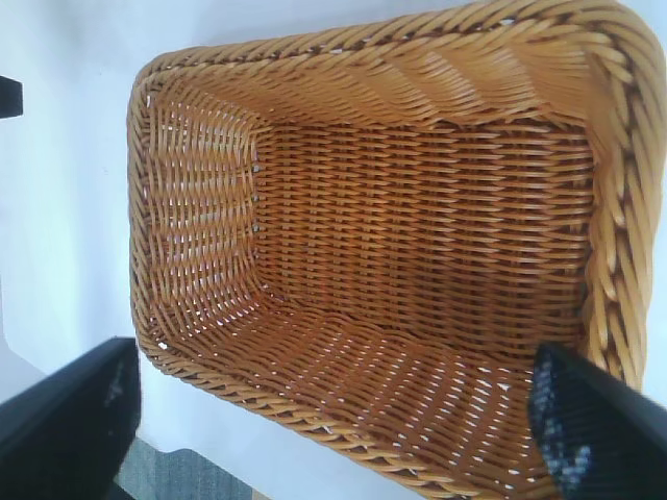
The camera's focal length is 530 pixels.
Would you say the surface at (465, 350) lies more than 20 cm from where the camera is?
yes
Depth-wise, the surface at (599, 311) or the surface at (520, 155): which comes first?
the surface at (599, 311)
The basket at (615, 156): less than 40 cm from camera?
yes
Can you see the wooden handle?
no
